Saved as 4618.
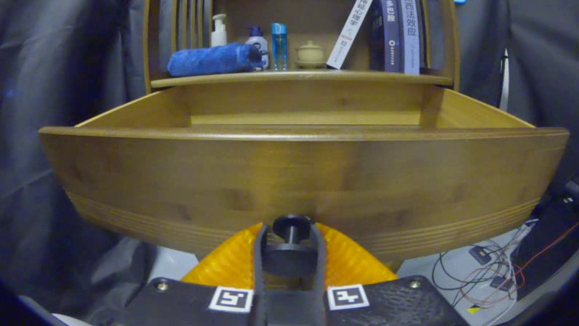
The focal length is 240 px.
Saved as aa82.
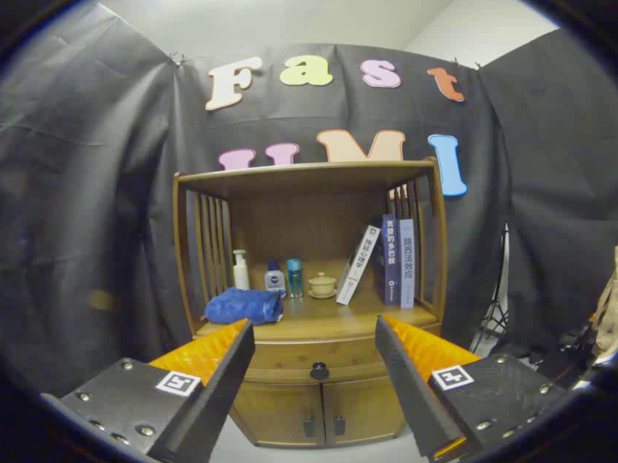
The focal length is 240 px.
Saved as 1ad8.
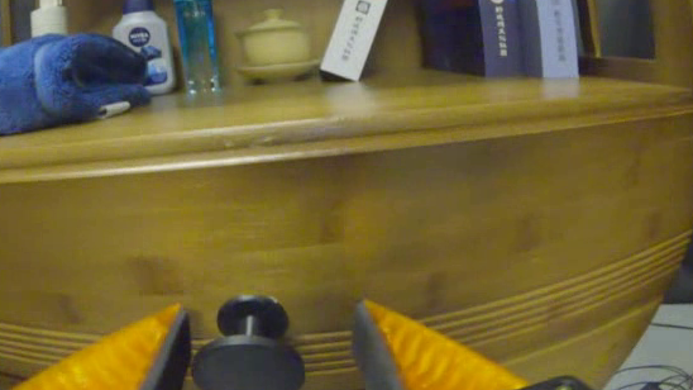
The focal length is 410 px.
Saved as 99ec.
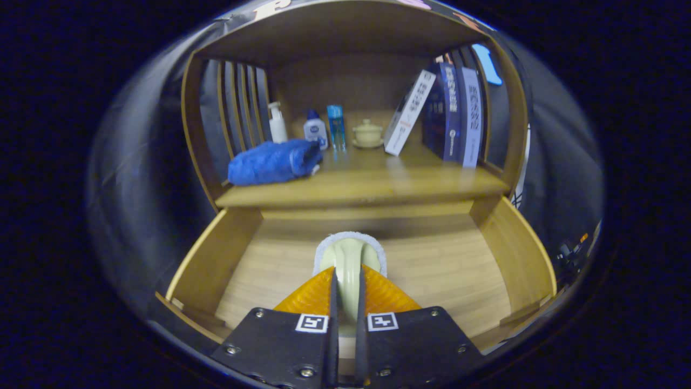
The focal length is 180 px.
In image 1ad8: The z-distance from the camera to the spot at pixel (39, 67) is 6.7 inches.
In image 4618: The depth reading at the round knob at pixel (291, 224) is 5.9 inches.
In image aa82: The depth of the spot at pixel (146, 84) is 25.7 inches.
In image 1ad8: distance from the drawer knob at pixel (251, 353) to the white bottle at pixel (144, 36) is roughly 15.3 inches
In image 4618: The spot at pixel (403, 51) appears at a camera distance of 15.5 inches.
